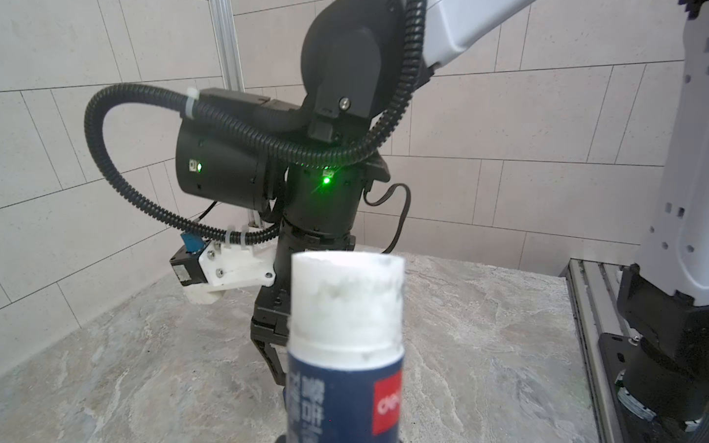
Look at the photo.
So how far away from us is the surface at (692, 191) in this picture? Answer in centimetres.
25.9 centimetres
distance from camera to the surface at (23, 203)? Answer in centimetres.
45.6 centimetres
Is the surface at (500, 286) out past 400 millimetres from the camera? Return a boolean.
true
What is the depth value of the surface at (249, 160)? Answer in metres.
0.218 metres
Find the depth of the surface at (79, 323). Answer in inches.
20.6 inches
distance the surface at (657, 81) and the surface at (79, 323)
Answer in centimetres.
97.1 centimetres
